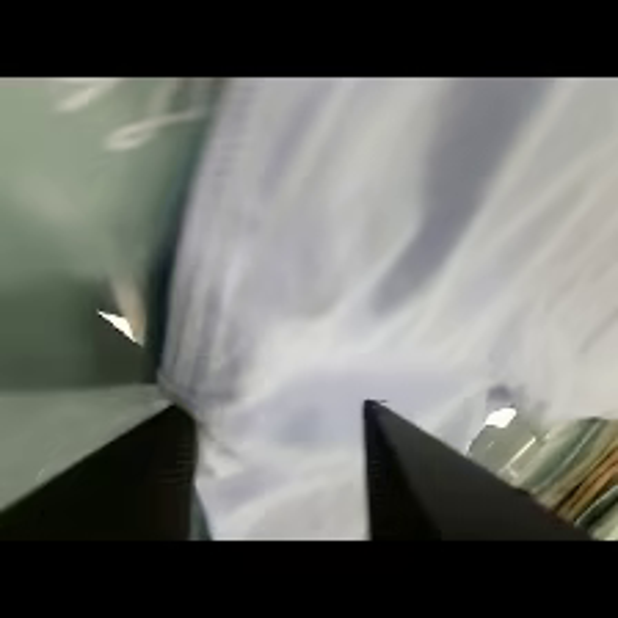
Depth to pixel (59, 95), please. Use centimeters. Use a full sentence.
The distance from the camera to pixel (59, 95) is 10.6 cm.
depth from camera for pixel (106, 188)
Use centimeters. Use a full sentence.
Pixel (106, 188) sits 12.1 cm from the camera.
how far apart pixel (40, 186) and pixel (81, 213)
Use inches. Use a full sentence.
The vector from pixel (40, 186) to pixel (81, 213) has a length of 0.4 in.
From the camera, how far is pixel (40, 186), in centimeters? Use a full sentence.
From the viewpoint of this photo, pixel (40, 186) is 11.4 cm away.
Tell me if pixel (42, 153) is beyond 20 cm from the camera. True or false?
false
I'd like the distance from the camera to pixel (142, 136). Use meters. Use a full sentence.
The range from the camera to pixel (142, 136) is 0.119 m.
